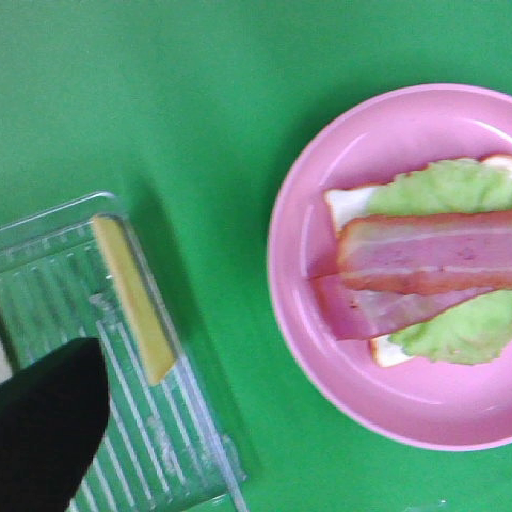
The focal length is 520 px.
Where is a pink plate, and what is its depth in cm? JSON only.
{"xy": [436, 405], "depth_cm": 31.5}
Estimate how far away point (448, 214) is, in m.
0.301
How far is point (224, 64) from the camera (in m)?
0.323
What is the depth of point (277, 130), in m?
0.325
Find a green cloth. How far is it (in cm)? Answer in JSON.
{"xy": [182, 107], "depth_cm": 32.1}
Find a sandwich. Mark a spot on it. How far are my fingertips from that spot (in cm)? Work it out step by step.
Where the fingertips would meet: pixel (316, 370), depth ≈ 12.1 cm
Sandwich: pixel (454, 250), depth ≈ 29.9 cm
Ahead = object depth - fingertip depth = 29.9 - 12.1 = 17.8 cm
Right of the fingertips ≈ 7.8 cm
Down from the fingertips ≈ -2.2 cm
Total distance = sqrt(ahead^2 + right^2 + down^2) = sqrt(17.8^2 + 7.8^2 + (-2.2)^2) = 19.6 cm
